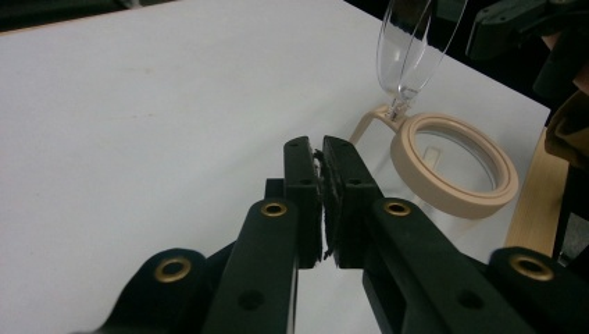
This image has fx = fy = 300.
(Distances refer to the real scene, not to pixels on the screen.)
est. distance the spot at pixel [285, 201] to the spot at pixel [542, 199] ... 38.5 cm
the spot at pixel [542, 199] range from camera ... 33.8 cm
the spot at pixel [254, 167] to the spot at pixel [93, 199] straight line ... 12.5 cm
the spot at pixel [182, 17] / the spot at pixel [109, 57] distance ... 13.9 cm
